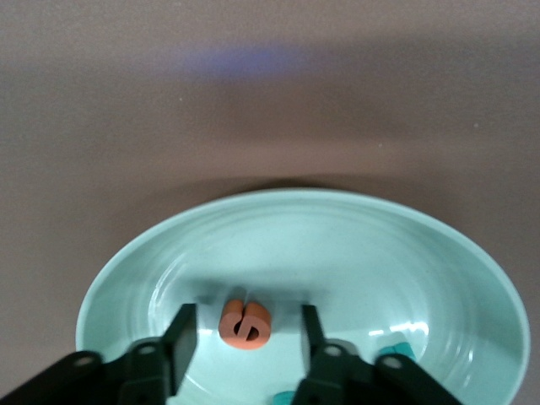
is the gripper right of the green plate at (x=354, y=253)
no
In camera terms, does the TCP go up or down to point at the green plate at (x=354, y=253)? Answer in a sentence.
In this camera frame, the fingers aim at the green plate at (x=354, y=253) once they move up.
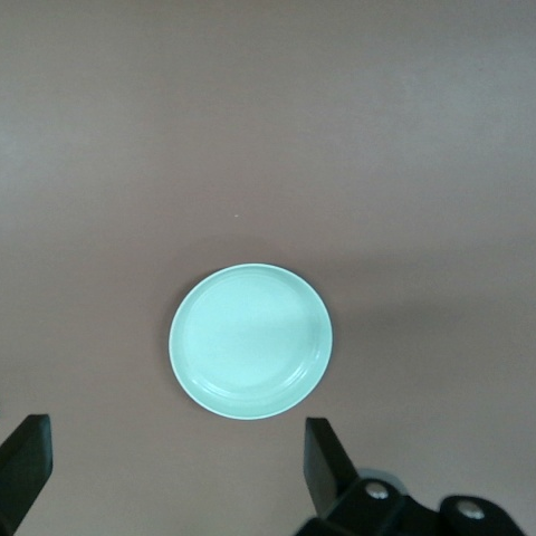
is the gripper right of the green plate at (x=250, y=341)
no
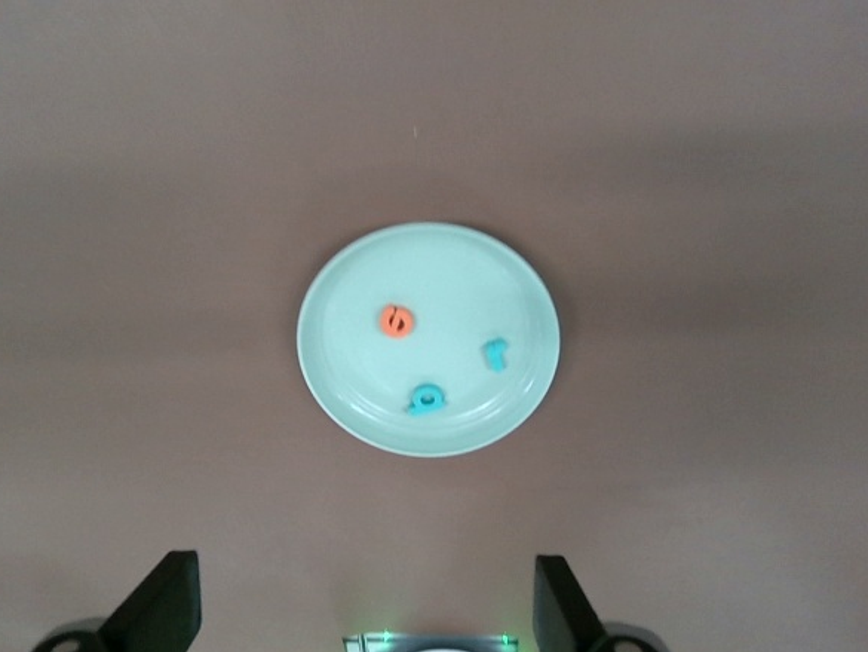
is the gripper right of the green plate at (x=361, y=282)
yes
